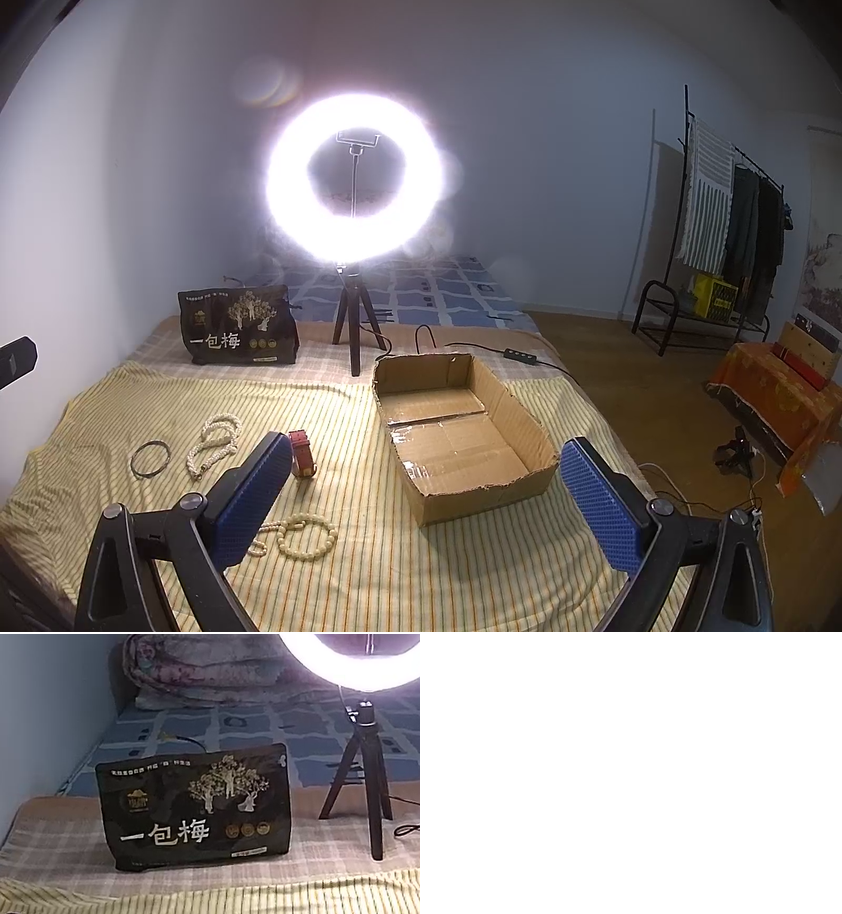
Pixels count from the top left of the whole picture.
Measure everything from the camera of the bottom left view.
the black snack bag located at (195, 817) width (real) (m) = 0.145
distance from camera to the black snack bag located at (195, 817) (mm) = 585
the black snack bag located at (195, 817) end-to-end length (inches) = 9.4
